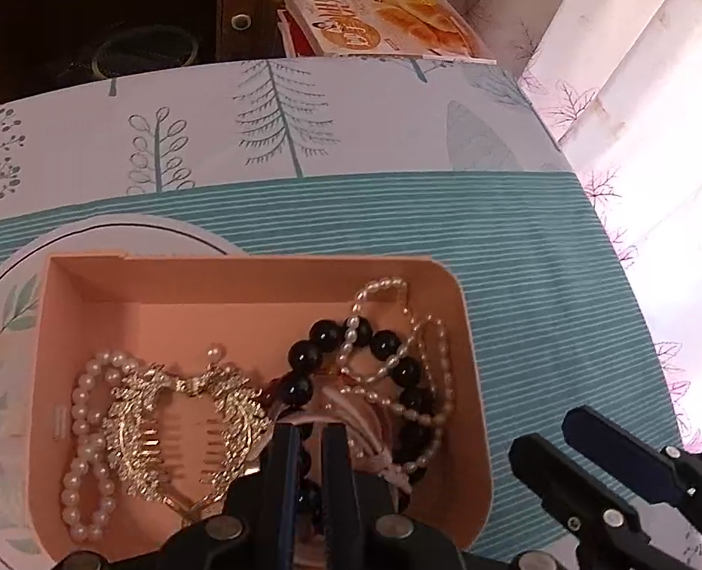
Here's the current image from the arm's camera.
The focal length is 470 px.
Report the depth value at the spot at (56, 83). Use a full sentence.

Looking through the camera, the spot at (56, 83) is about 79.1 centimeters away.

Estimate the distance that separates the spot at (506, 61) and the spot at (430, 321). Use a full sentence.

As the crow flies, the spot at (506, 61) to the spot at (430, 321) is 61.5 centimeters.

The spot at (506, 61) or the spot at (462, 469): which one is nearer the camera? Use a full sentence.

Between the spot at (506, 61) and the spot at (462, 469), the one closer to the camera is the spot at (462, 469).

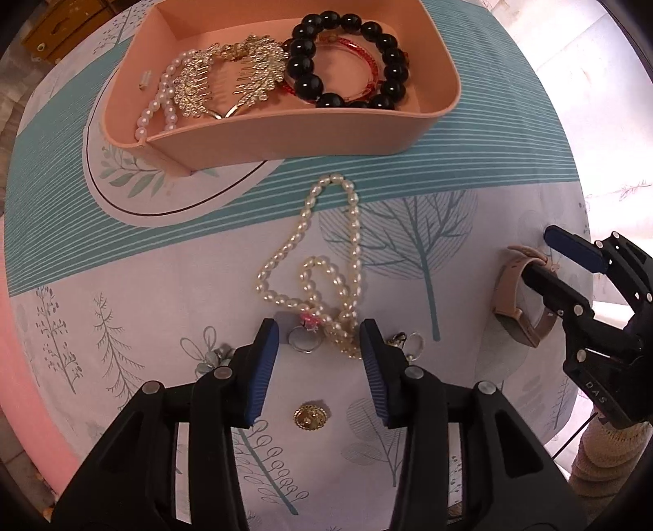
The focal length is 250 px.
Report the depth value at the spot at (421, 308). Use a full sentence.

Looking through the camera, the spot at (421, 308) is about 12.9 centimeters away.

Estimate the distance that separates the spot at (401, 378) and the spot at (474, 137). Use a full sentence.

As the crow flies, the spot at (401, 378) to the spot at (474, 137) is 15.2 centimeters.

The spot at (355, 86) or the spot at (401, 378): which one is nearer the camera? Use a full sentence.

Between the spot at (355, 86) and the spot at (401, 378), the one closer to the camera is the spot at (401, 378).

